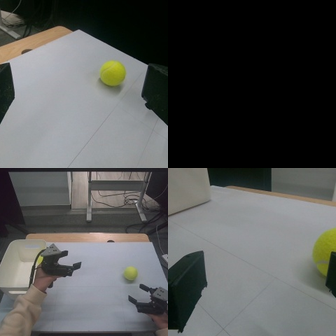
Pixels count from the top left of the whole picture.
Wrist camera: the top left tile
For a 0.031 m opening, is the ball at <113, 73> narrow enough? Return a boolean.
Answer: False
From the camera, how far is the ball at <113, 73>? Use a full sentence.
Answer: From the viewpoint of this photo, the ball at <113, 73> is 0.372 m away.
